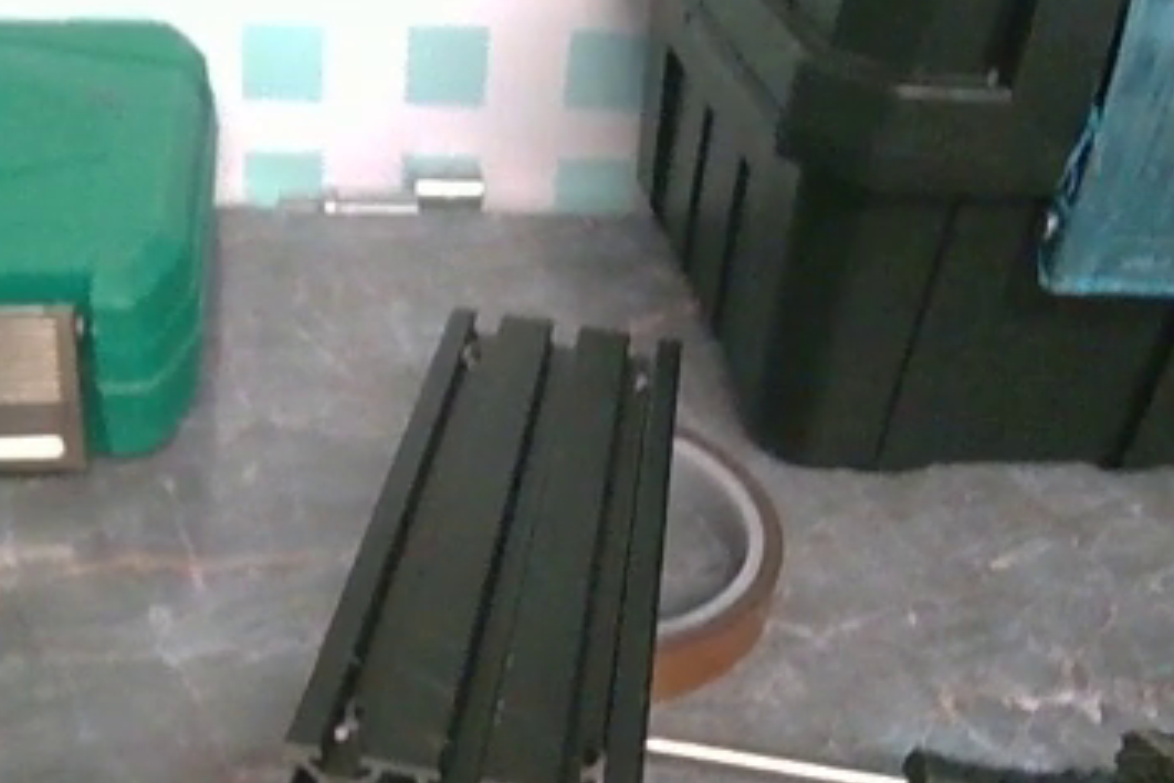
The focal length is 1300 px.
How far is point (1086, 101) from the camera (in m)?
0.291
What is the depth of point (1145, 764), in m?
0.089
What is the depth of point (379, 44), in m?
0.467
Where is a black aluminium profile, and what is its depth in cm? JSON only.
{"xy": [472, 714], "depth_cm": 23.2}
